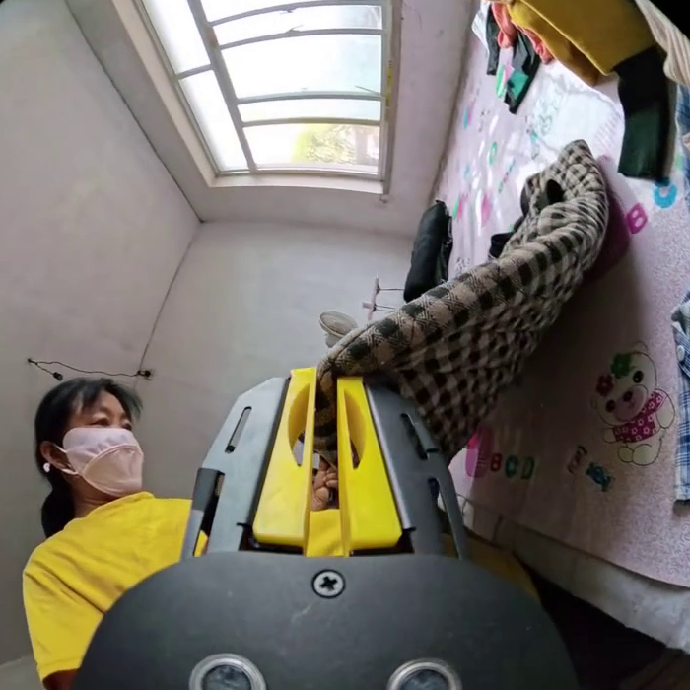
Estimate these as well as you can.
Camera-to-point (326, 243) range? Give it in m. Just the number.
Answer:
2.83
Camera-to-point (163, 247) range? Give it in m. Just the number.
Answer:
2.60
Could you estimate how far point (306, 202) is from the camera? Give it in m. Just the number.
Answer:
2.63
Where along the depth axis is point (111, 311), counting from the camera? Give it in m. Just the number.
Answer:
2.09
